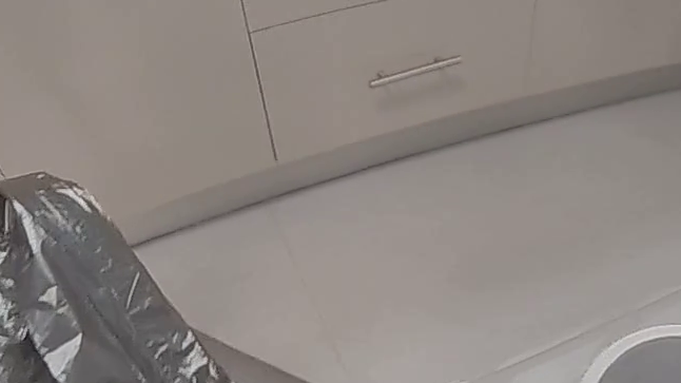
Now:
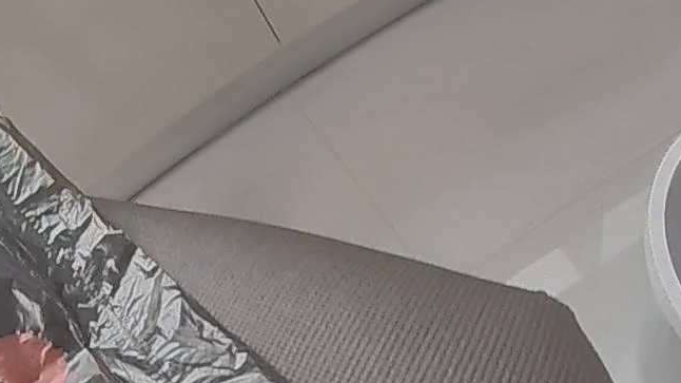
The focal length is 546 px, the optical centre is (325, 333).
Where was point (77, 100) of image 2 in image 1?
[80, 160]
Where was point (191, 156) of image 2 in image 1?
[162, 237]
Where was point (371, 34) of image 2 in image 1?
[355, 171]
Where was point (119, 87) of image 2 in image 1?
[122, 159]
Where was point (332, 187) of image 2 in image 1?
[290, 304]
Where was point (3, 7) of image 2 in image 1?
[44, 55]
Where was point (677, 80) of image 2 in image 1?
[612, 279]
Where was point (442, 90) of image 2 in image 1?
[407, 241]
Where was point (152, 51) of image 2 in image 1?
[162, 136]
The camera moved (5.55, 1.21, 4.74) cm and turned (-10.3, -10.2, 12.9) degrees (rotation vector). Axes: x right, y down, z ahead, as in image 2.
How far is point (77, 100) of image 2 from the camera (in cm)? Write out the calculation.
Same point in image 1: (80, 160)
Lens distortion: too large to triangulate
Depth ≈ 65.0 cm
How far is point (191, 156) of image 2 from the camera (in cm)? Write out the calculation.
Same point in image 1: (162, 237)
Lens distortion: too large to triangulate
Depth ≈ 87.9 cm
